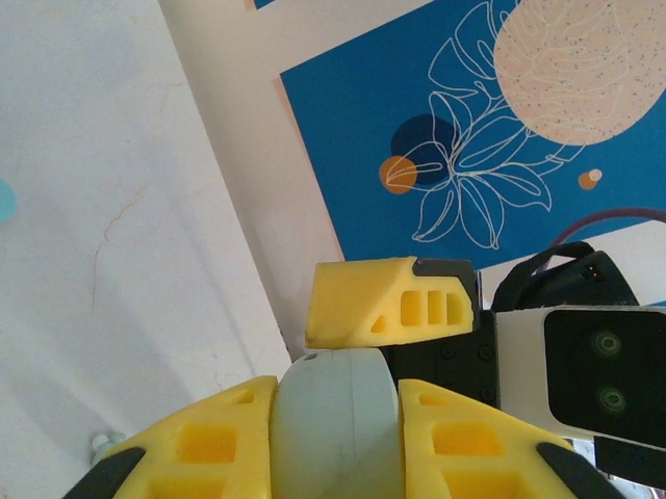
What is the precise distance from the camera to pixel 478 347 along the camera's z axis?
0.164m

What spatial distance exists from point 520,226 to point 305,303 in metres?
0.388

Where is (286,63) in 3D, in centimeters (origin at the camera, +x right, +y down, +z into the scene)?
(-7.9, -31.1, 68.5)

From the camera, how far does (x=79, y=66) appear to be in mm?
443

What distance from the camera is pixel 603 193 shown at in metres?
0.609

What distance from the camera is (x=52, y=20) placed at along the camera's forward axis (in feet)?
1.401

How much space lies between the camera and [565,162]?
2.011 ft

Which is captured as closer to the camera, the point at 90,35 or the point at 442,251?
the point at 90,35

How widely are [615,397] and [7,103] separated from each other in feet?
1.540

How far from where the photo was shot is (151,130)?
52.6 centimetres

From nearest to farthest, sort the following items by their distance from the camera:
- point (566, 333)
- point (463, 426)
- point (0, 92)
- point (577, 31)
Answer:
point (463, 426)
point (566, 333)
point (0, 92)
point (577, 31)

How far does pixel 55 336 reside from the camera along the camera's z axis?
0.327 m

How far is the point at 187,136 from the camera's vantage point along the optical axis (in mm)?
602

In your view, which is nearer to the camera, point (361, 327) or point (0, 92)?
point (361, 327)

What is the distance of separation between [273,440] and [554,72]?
0.689 metres

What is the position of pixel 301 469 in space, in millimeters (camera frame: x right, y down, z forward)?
(-5, 36, 67)

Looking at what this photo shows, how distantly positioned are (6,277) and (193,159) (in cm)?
32.9

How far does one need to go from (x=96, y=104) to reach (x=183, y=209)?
15.4 centimetres

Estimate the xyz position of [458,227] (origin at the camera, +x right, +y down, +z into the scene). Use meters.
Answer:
(0.202, -0.035, 0.664)

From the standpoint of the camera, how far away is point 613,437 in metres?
0.136

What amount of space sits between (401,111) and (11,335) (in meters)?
0.571

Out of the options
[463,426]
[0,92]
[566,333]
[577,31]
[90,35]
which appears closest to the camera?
[463,426]

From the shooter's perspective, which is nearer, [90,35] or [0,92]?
[0,92]
